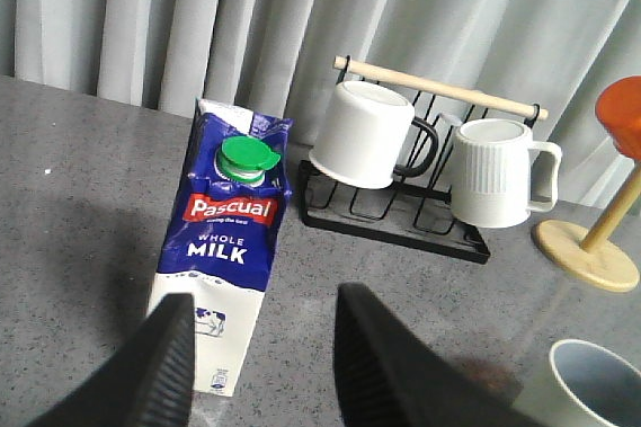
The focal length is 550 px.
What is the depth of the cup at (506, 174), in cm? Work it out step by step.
Actual size ~ 11.4 cm
Endpoints: (506, 119), (506, 227)
Apparent size = 227 - 119 = 108 px
Depth = focal length * actual size / apparent size = 550 * 11.4 / 108 = 58.1 cm
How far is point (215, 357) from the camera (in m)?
0.388
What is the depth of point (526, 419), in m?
0.067
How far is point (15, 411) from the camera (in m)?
0.357
